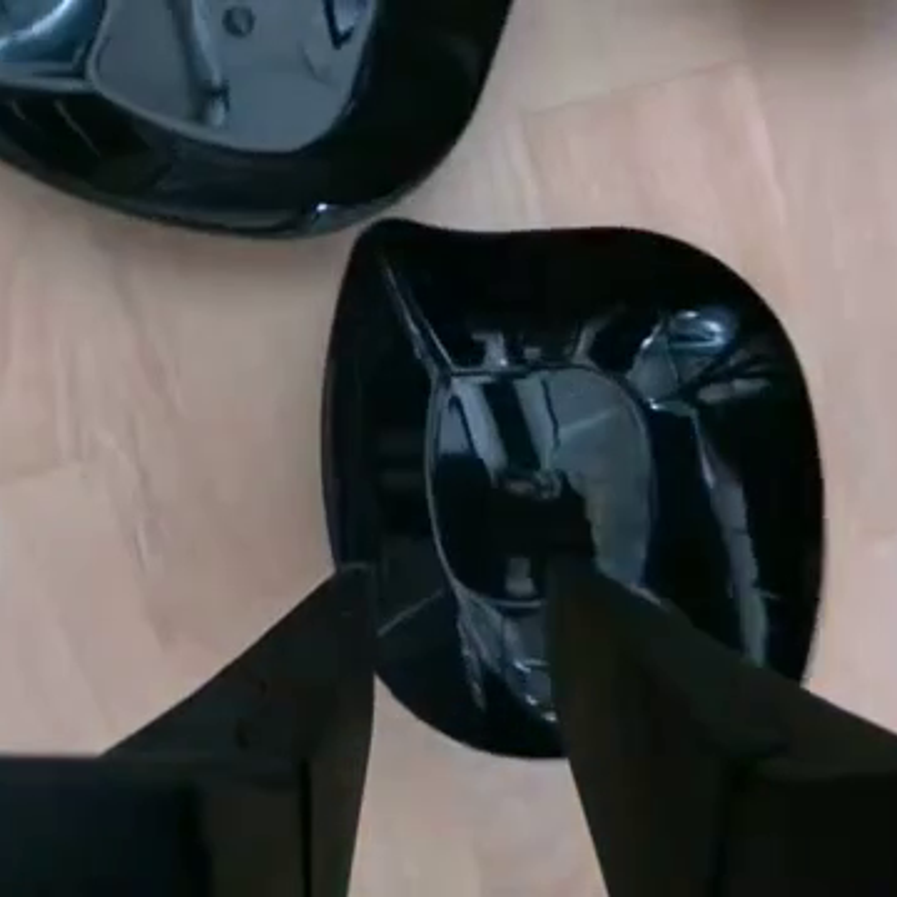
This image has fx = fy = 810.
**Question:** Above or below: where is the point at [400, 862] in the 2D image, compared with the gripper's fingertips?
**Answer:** The point at [400, 862] appears below the gripper's fingertips in the 2D image.

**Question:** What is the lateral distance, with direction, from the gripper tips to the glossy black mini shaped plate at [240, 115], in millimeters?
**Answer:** 32 mm to the left, approximately.

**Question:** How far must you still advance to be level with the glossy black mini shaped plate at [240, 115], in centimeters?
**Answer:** 4.3 cm in the pointing direction.

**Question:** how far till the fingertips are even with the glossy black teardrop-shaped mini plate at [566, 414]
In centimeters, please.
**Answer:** About 2.7 cm, forward only.

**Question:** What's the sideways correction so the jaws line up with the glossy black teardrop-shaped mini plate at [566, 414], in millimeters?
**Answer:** From here, 20 mm to the right.

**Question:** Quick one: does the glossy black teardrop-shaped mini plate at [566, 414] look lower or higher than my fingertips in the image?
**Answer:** The glossy black teardrop-shaped mini plate at [566, 414] is higher in the image.

